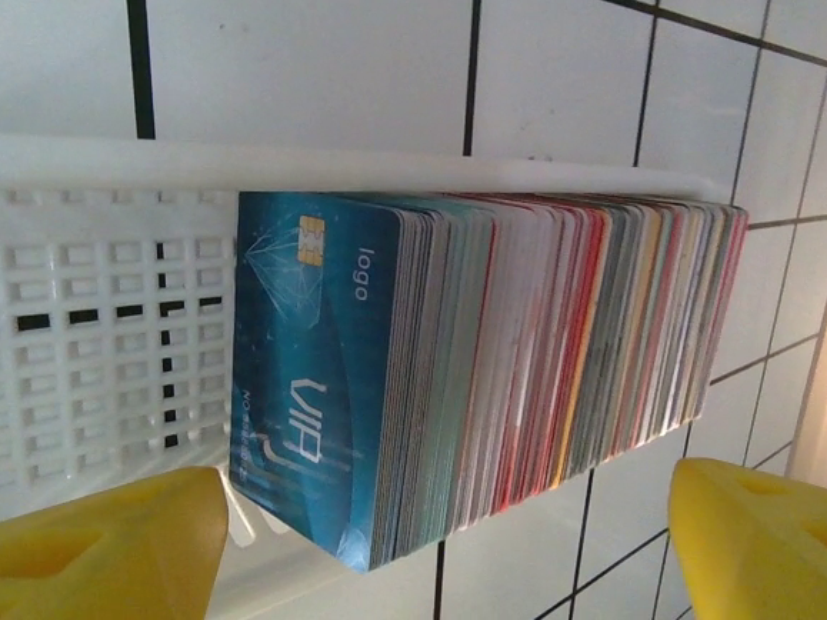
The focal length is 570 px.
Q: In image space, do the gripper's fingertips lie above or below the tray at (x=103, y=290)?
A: below
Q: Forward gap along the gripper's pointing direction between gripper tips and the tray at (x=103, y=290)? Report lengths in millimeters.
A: 48 millimeters
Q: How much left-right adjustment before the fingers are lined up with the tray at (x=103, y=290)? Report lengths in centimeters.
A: left: 8 centimeters
